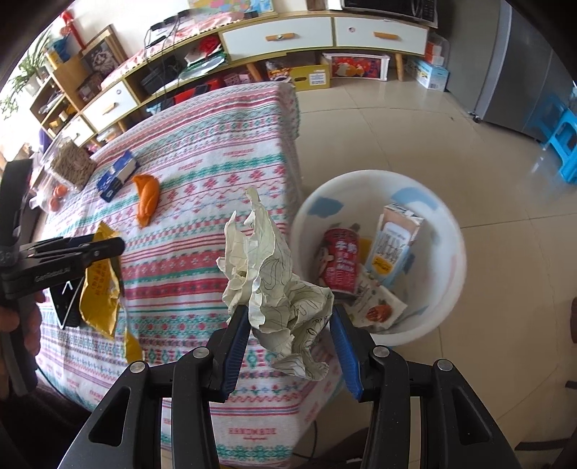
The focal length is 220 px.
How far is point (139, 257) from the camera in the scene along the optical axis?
0.221 m

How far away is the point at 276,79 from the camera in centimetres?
76.6

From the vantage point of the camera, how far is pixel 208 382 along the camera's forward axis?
0.207ft

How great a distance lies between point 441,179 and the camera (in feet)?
1.835

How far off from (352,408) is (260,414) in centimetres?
35.3

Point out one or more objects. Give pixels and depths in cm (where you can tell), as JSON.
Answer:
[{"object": "white basin", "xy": [379, 173], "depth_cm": 22.5}, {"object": "drink carton", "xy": [395, 245], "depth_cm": 24.3}, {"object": "red can", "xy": [341, 263], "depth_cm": 25.4}, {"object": "low cabinet", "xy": [324, 32]}, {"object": "patterned tablecloth", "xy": [202, 188], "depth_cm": 24.2}, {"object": "yellow packet", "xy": [98, 292]}]

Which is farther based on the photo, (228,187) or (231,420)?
(228,187)

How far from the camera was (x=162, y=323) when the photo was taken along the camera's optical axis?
0.184 m

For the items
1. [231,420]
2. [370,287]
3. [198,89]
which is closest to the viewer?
[231,420]

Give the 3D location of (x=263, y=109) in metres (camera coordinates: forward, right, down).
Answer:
(0.300, -0.042, -0.231)

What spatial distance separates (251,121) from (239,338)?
316mm

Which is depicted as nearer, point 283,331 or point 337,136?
point 283,331

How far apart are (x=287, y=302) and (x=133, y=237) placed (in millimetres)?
245

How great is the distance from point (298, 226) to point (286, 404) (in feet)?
0.539

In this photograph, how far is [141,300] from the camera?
0.198 meters

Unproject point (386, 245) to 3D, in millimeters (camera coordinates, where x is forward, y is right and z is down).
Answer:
(251, 117, -10)

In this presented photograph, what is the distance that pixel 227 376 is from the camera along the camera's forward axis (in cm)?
6.8

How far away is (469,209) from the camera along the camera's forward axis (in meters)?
0.510
